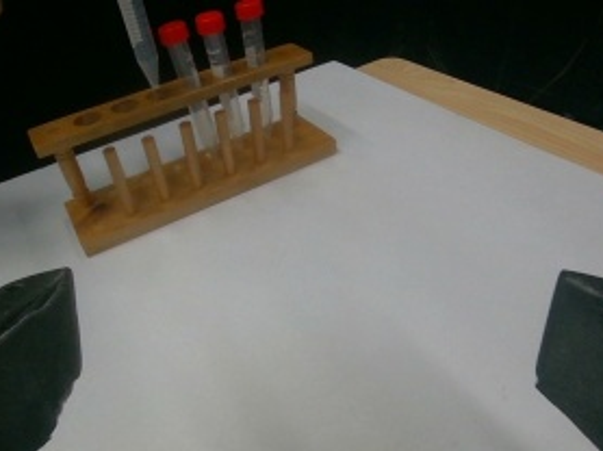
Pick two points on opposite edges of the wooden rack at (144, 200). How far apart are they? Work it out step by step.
True size ~ 10.6 cm
Edges: (165, 82), (213, 203)
Apparent size = sqrt((213 - 165)**2 + (203 - 82)**2) = 130 px
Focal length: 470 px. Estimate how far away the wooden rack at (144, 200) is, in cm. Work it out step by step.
Depth = focal length * true size / apparent size = 470 * 10.6 / 130 = 38.3 cm
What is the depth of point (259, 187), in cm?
41.4
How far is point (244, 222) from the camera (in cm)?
38.1
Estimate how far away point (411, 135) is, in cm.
44.7
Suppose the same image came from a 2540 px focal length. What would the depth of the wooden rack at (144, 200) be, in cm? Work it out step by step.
Depth = focal length * true size / apparent size = 2540 * 10.6 / 130 = 207.1 cm
